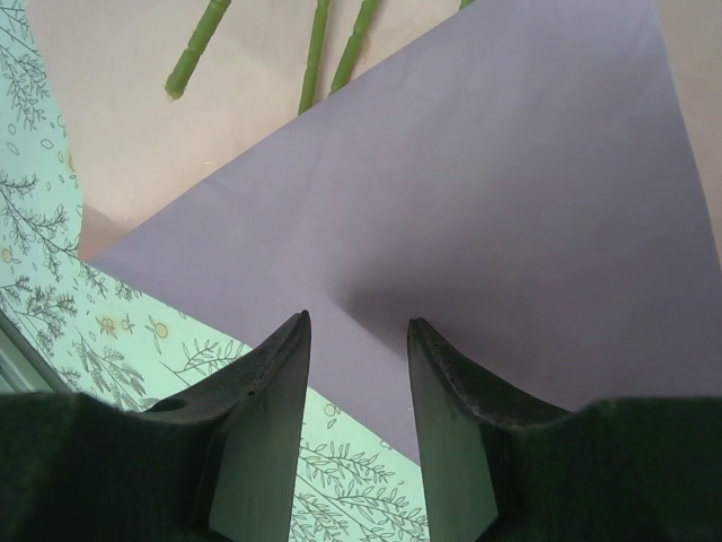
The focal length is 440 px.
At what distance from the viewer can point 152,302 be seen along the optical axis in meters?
0.239

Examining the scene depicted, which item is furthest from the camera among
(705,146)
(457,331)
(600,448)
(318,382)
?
(318,382)

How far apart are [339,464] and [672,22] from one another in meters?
0.210

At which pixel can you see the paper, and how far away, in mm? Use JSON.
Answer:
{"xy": [485, 192], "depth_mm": 157}

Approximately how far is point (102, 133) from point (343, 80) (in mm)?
145

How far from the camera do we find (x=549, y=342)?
0.158m

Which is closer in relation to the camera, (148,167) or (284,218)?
(284,218)

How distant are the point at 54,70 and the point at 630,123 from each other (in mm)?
280

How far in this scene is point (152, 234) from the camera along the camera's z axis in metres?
0.225

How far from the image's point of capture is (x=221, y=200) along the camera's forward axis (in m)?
0.204

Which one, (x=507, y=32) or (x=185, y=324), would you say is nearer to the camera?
(x=507, y=32)

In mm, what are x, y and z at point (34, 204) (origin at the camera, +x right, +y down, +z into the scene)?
(-199, -39, 266)

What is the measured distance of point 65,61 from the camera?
236 mm

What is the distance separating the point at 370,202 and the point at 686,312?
11.3 centimetres

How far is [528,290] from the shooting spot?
6.20 inches

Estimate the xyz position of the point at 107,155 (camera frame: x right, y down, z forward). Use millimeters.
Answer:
(-136, -61, 235)

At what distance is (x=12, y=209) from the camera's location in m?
0.275

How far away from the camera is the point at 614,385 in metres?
0.153
